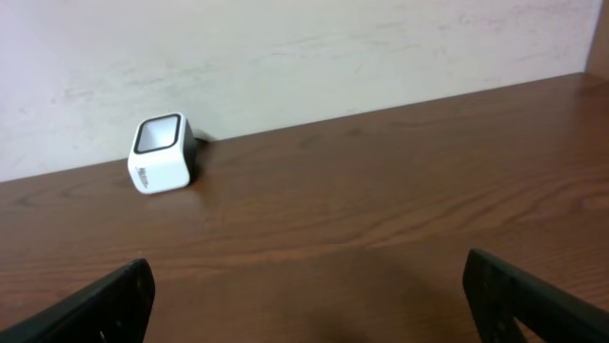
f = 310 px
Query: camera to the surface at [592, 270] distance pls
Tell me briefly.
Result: The depth is 9.8 inches.
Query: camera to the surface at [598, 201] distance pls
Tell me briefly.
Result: The depth is 12.1 inches.
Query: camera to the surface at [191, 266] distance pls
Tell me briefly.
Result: The depth is 13.2 inches.
